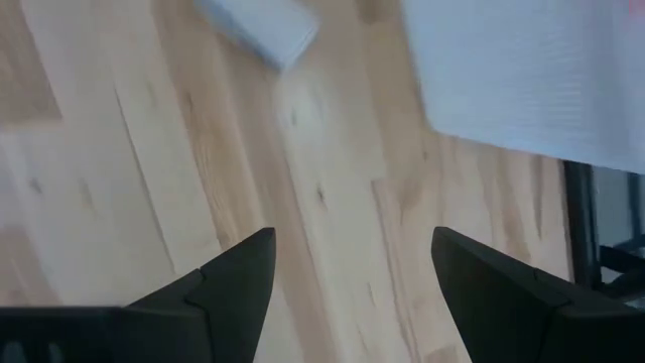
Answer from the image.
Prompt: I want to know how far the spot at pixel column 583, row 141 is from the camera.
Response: 15.9 centimeters

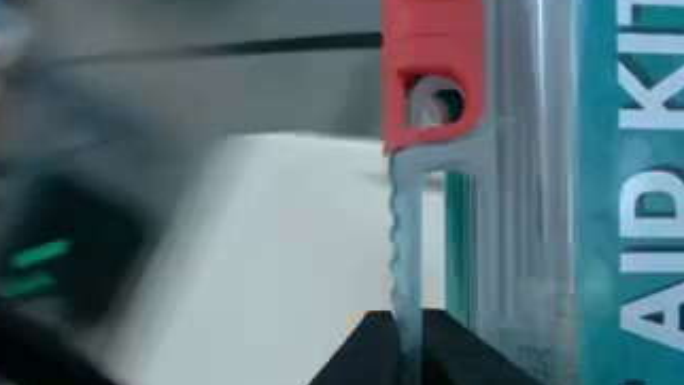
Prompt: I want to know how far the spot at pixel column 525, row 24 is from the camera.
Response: 10.9 centimeters

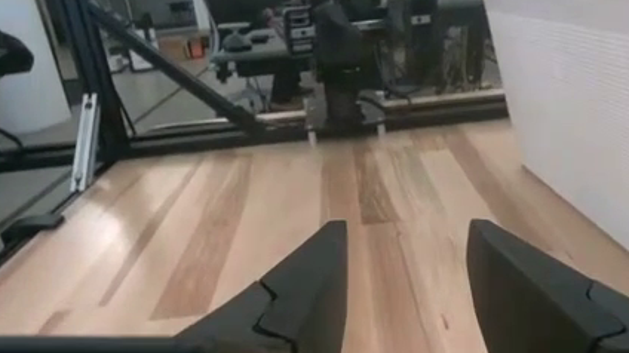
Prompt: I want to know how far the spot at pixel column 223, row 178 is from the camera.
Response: 65.4 centimeters

